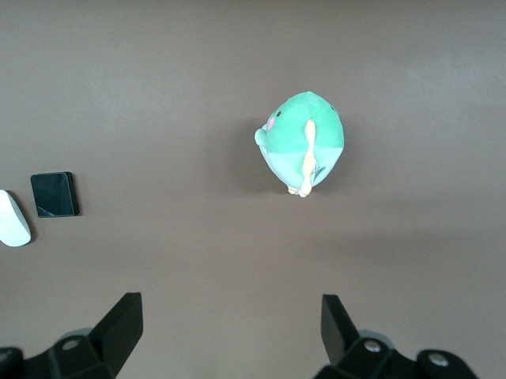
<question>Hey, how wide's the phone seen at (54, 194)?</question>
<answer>7.9 centimeters</answer>
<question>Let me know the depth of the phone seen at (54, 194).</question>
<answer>57.3 centimeters</answer>
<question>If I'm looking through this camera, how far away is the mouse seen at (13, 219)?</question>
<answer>58.5 centimeters</answer>
